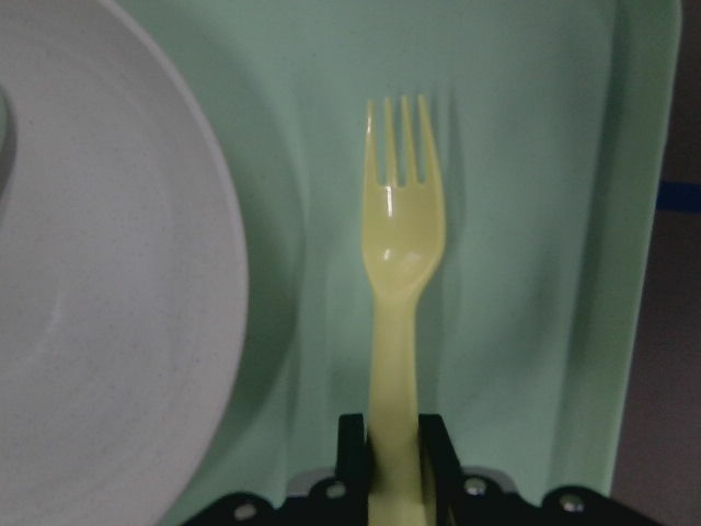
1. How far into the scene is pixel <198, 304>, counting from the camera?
15.7 cm
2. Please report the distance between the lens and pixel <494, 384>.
17.0 cm
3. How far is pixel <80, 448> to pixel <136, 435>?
1.9 cm
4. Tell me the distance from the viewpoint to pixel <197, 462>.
15.1 cm
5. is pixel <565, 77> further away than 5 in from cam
yep
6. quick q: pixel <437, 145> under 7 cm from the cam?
nope
